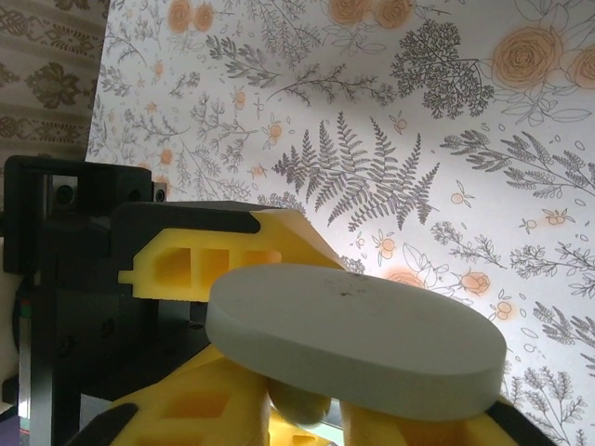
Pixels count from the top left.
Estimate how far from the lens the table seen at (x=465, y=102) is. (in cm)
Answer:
About 26.7 cm.
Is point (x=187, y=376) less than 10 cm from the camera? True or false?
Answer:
True.
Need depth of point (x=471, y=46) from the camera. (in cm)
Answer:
About 26.1 cm.
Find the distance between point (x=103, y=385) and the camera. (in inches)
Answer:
About 4.3 in.
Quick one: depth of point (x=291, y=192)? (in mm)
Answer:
About 357 mm.
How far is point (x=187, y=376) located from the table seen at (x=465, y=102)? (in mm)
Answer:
About 270 mm.
